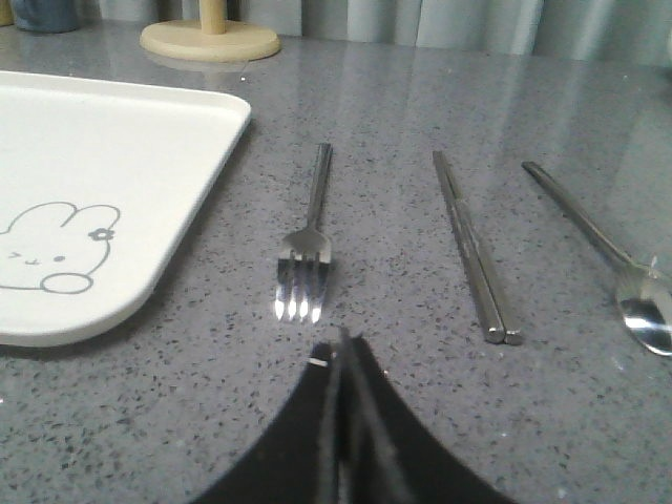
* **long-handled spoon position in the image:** (643, 305)
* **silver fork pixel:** (307, 242)
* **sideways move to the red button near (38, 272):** No red button visible
